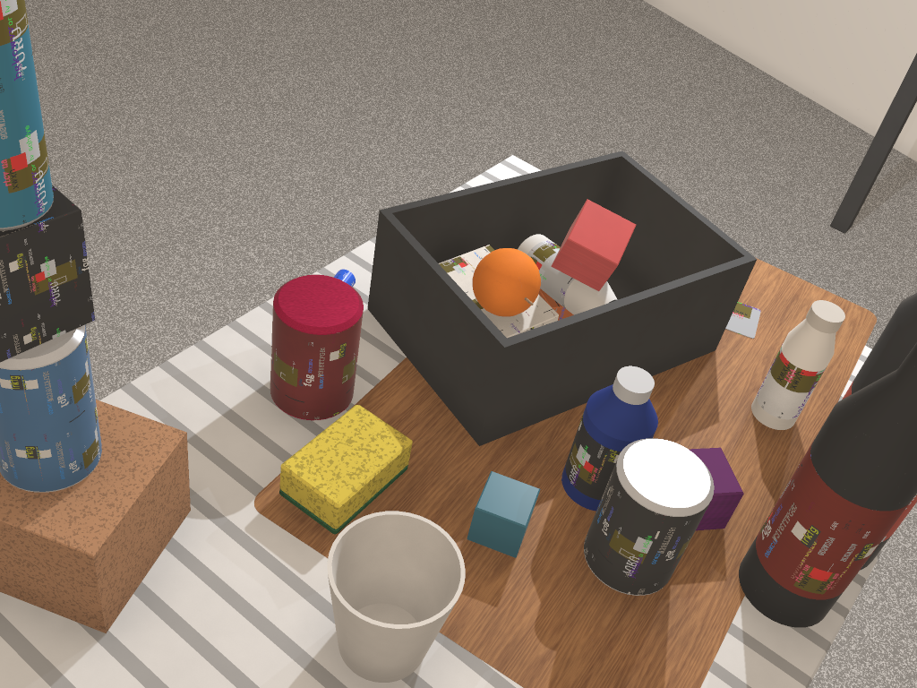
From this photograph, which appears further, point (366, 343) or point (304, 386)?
point (366, 343)

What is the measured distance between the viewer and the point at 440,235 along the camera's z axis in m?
0.951

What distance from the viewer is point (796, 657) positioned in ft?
2.471

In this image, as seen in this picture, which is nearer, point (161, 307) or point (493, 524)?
point (493, 524)

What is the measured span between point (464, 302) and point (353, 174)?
2.052 meters

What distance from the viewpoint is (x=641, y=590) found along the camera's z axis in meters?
0.763

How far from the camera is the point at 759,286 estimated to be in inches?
43.56

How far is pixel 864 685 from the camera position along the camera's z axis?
1.816m

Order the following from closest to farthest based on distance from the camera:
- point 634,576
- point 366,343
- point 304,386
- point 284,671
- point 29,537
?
point 29,537 → point 284,671 → point 634,576 → point 304,386 → point 366,343

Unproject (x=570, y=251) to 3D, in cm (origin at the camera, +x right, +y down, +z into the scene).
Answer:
(10.3, -8.5, 89.5)

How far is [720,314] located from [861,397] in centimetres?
30.7

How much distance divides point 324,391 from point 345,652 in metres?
0.233

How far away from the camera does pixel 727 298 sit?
37.37 inches

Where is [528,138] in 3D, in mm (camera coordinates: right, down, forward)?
(222, -650, 3095)

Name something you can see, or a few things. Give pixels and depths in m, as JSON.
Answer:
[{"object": "block", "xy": [594, 245], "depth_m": 0.885}, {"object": "can", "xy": [647, 515], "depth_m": 0.705}]

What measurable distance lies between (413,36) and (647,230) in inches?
105.38

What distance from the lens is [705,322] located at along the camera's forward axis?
954 millimetres

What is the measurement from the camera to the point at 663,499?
704 millimetres
